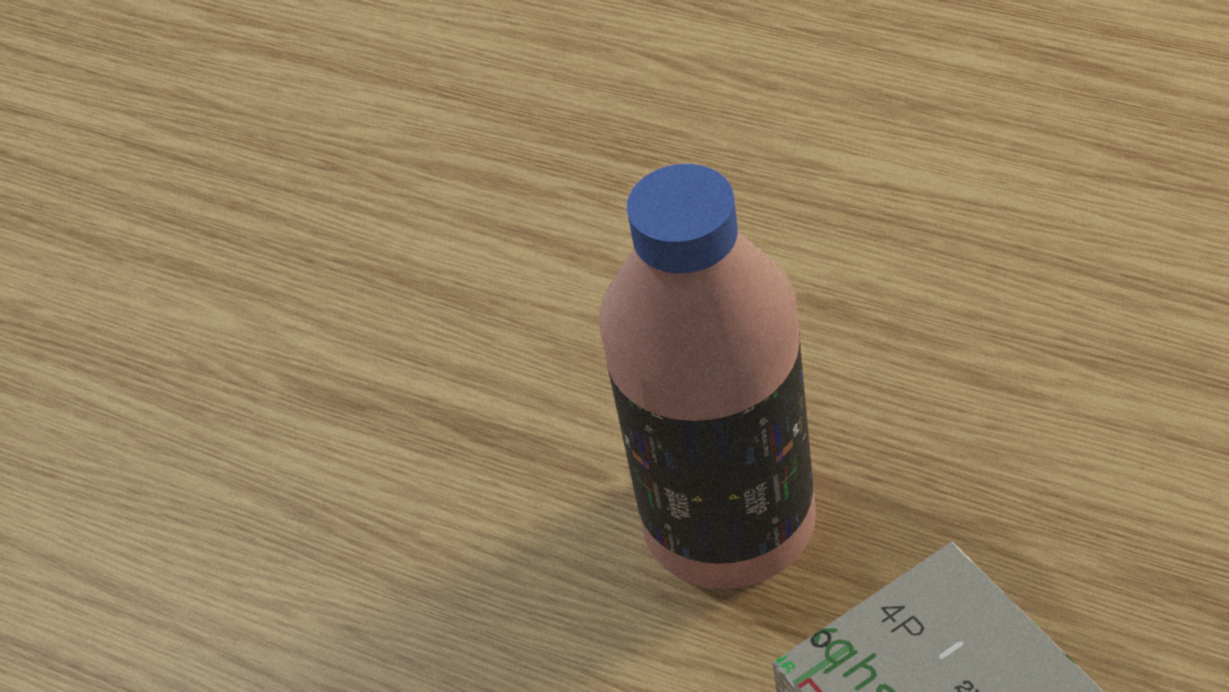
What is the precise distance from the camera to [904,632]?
0.51m

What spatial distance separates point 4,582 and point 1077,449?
0.37 meters

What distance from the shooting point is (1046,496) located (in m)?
0.63

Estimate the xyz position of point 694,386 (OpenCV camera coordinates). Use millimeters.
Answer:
(23, 12, 547)

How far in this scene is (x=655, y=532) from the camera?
24.43 inches

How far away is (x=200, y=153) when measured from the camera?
0.80m

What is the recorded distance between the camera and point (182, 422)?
704mm

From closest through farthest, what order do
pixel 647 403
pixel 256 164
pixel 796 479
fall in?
1. pixel 647 403
2. pixel 796 479
3. pixel 256 164

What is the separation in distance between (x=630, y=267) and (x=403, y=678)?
166 mm

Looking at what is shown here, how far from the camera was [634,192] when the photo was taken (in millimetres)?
536

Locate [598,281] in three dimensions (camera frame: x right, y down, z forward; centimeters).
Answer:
(-0.6, -2.4, 72.2)

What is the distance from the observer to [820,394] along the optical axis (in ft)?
2.21

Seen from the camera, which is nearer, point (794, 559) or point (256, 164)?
point (794, 559)

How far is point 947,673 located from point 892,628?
0.065ft

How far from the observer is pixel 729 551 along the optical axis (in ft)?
2.00

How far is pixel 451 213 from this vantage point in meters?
0.76

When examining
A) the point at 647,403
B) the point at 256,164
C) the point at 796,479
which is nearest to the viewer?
the point at 647,403

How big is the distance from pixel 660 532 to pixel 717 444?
0.06 metres

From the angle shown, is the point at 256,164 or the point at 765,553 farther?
the point at 256,164

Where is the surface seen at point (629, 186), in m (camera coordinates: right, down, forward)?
(0.006, -0.063, 0.752)

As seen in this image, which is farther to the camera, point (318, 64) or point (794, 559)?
point (318, 64)

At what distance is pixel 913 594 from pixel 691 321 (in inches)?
3.83

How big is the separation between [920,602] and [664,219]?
0.13m
